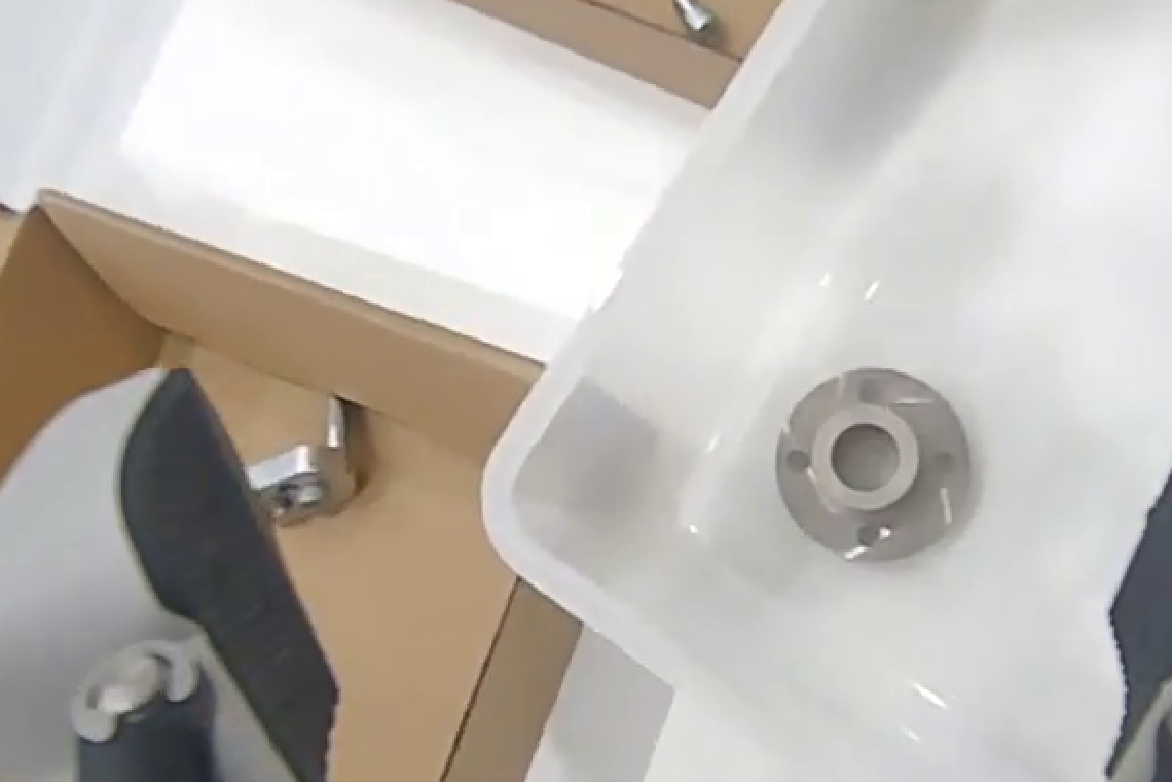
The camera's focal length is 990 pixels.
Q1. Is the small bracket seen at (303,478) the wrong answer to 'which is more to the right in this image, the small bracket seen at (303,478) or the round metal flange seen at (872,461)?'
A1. yes

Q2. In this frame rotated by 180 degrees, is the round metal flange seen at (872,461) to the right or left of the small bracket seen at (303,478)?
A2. left

